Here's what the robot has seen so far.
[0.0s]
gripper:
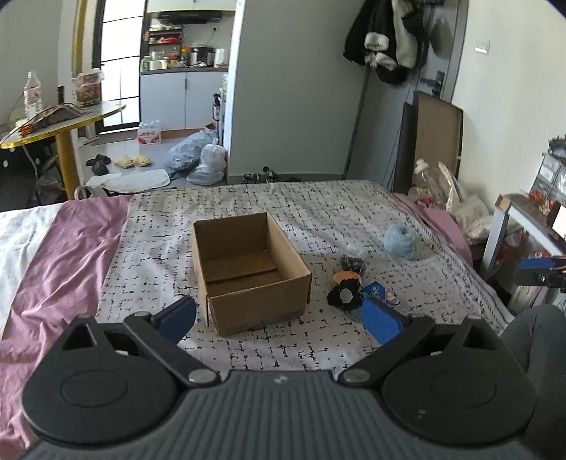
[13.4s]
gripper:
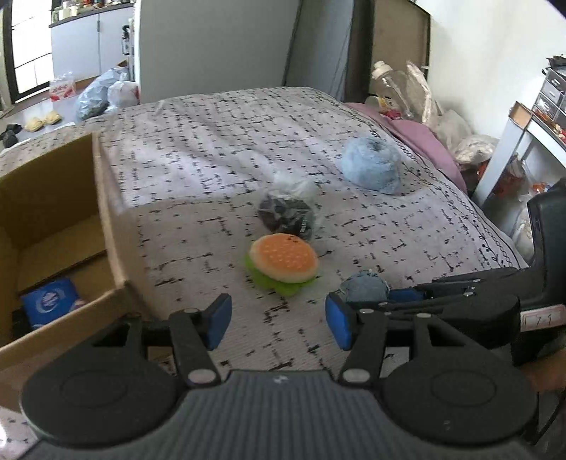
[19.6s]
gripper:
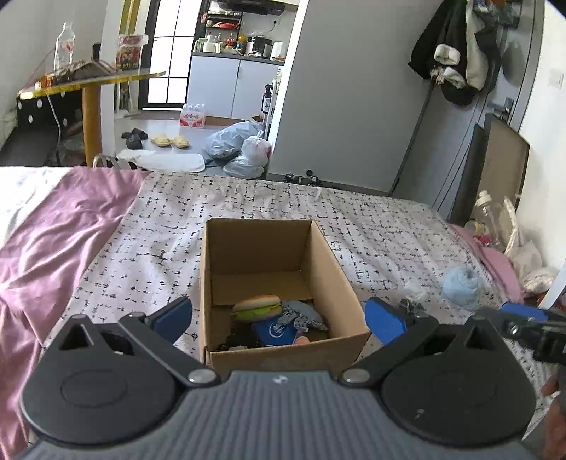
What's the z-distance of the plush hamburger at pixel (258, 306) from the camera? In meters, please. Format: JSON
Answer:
{"value_m": 0.320}
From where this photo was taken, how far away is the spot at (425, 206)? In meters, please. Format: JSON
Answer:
{"value_m": 0.786}
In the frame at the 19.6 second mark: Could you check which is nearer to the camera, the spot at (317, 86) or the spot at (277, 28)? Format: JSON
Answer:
{"value": "spot at (317, 86)"}
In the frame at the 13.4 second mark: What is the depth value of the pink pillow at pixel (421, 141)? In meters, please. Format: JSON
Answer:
{"value_m": 0.554}
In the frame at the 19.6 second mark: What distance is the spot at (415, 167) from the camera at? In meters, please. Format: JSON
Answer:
{"value_m": 1.597}
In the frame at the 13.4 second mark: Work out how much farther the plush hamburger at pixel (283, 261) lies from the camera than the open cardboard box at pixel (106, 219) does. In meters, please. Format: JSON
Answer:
{"value_m": 0.096}
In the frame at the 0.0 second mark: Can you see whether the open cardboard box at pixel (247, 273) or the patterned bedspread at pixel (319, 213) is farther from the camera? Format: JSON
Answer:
{"value": "patterned bedspread"}
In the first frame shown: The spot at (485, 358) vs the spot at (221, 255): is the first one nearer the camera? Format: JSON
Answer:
{"value": true}
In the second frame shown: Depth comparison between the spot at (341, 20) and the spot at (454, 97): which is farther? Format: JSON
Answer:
{"value": "spot at (341, 20)"}
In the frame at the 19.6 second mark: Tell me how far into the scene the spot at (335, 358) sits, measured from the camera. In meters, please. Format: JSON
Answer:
{"value_m": 0.240}
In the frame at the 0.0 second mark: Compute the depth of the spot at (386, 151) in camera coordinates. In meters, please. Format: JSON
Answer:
{"value_m": 1.599}
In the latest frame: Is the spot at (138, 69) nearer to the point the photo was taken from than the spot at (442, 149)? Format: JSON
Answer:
{"value": true}
